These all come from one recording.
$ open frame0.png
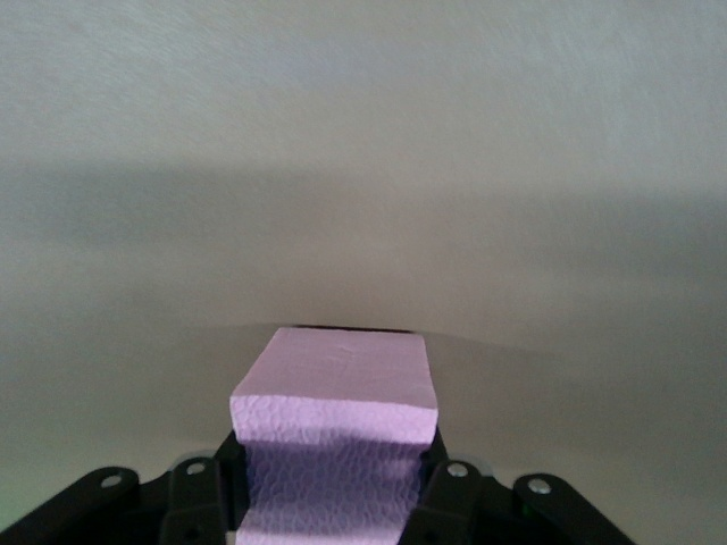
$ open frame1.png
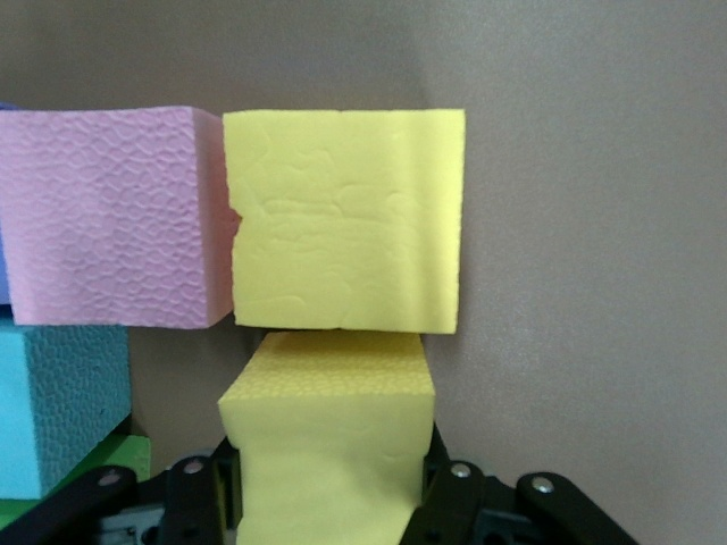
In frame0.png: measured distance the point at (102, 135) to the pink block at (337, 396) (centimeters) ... 13.6
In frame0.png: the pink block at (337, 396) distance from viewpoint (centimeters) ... 12.4
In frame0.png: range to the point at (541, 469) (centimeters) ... 20.3
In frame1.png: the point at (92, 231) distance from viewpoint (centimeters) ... 11.9
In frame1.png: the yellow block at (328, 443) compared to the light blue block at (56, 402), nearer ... yellow block
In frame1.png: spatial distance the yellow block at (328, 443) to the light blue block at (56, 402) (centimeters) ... 10.0
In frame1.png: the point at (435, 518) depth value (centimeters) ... 8.9
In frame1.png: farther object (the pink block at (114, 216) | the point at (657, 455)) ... point at (657, 455)
